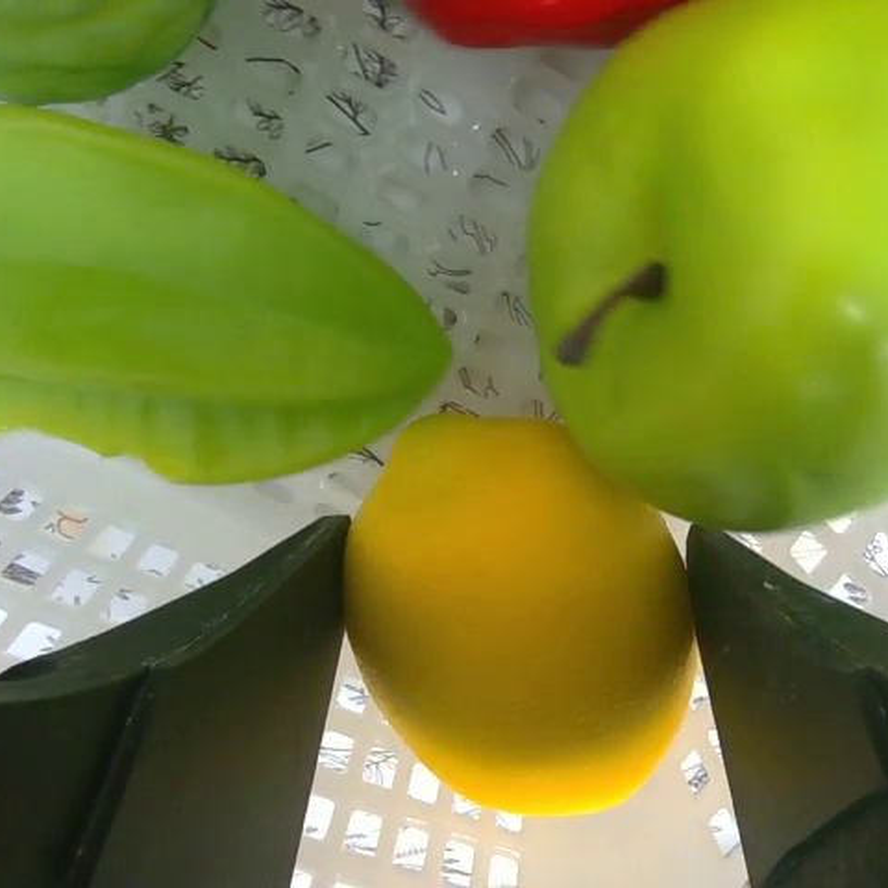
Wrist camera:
When the wrist drifts right in the image from above the yellow fruit located at x=517, y=592, is it going away from or toward the green apple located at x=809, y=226? Answer in JSON.
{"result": "toward"}
If I want a cropped picture showing the green apple without the yellow fruit located at x=517, y=592, should I cut from the right or left side? Answer in JSON.
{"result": "left"}
Applying a synthetic depth-of-field filter focused right near the lens, which would lose less detail, the green apple or the yellow fruit located at x=517, y=592? Answer in JSON.
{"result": "the green apple"}
